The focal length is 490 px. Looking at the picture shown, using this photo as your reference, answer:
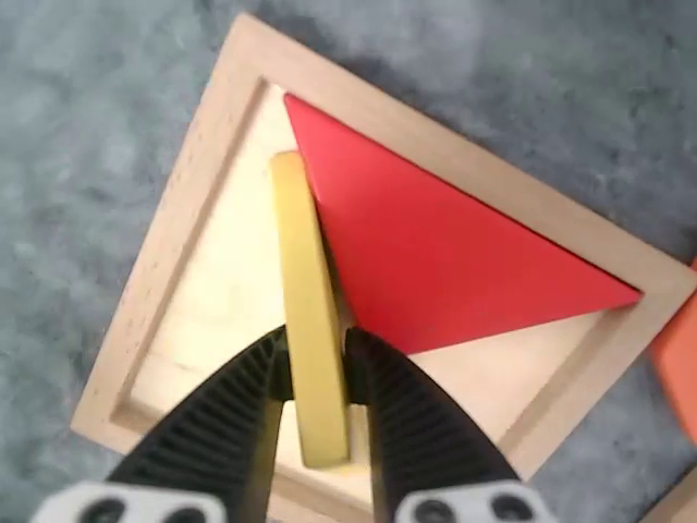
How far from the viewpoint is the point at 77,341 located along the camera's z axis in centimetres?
14.3

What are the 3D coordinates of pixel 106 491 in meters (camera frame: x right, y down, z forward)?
(-0.035, 0.035, 0.073)

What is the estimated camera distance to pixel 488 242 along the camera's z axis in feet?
0.390

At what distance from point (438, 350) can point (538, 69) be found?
7.4cm

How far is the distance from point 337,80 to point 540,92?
0.147 ft

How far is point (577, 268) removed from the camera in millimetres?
119

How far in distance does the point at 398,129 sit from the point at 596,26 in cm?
4.5

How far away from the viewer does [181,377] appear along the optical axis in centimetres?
14.7

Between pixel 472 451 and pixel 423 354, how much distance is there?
2.02 inches

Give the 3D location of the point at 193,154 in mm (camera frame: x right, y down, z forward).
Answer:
(-35, -24, 118)

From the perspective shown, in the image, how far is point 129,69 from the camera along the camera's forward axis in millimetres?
113

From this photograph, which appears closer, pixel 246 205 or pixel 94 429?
pixel 246 205

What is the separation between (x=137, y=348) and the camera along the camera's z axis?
0.139m

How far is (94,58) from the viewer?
0.113 m

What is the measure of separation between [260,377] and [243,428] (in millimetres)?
14

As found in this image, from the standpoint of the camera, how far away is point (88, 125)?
0.391ft

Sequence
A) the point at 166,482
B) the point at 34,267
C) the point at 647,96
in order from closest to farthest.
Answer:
the point at 166,482 < the point at 647,96 < the point at 34,267

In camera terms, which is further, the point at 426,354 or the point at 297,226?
the point at 426,354

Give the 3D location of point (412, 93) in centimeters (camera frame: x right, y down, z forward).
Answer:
(1.5, -3.6, 11.1)

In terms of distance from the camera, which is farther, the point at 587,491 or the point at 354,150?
the point at 587,491

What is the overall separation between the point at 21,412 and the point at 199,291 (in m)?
0.075

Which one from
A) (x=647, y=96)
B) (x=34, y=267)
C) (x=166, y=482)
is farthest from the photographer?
(x=34, y=267)

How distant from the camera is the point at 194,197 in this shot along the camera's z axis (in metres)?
0.121
